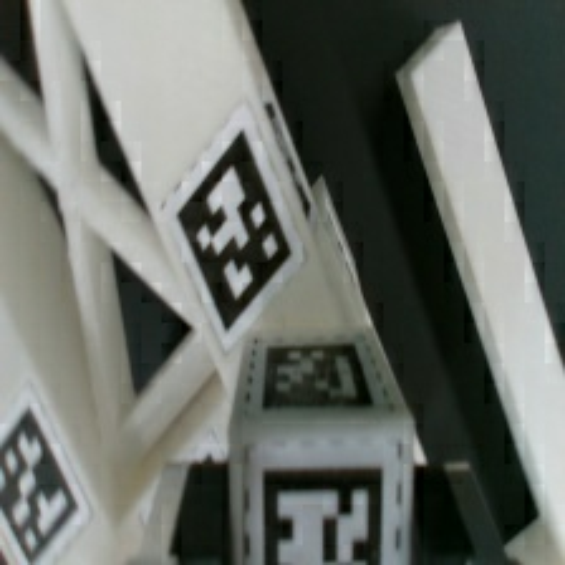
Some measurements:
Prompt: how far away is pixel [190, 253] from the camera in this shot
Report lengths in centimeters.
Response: Around 9.6 cm

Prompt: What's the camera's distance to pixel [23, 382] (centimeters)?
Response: Around 10.5 cm

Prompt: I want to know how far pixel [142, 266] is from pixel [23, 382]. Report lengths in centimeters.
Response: Around 3.6 cm

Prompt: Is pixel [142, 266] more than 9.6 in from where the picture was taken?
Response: No

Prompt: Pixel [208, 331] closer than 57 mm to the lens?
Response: No

